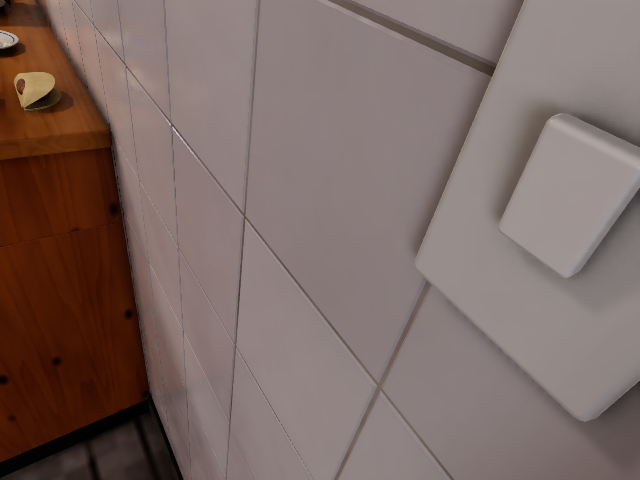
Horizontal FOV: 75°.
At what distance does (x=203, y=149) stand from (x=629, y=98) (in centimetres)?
29.0

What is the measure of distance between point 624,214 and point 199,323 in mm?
451

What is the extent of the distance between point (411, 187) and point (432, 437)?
0.358 feet

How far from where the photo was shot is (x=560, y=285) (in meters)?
0.108

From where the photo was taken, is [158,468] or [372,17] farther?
[158,468]

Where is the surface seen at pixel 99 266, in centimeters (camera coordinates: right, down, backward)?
(-41.8, 5.0, -79.1)

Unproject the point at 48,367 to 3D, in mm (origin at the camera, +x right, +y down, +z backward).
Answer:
(-567, 266, -872)

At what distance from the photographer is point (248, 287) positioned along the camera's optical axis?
0.321 metres

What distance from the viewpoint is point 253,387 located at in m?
0.372

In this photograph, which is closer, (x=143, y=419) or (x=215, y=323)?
(x=215, y=323)

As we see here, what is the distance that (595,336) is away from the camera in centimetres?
10.3

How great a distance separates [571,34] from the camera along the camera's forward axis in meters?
0.092

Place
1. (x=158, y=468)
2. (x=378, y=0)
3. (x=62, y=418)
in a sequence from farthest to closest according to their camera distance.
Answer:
(x=158, y=468)
(x=62, y=418)
(x=378, y=0)

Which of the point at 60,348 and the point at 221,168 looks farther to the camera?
the point at 60,348

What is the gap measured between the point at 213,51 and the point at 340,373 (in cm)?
21.4

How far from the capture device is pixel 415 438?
19.2 centimetres

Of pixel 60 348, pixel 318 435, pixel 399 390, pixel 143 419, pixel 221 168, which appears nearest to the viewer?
pixel 399 390

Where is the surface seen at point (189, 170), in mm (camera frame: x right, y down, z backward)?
(-116, -62, -370)

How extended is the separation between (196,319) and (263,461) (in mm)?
172

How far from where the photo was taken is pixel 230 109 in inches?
10.56

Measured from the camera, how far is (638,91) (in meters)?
0.084

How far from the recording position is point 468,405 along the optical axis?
0.158 m

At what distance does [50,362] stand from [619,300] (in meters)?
1.023
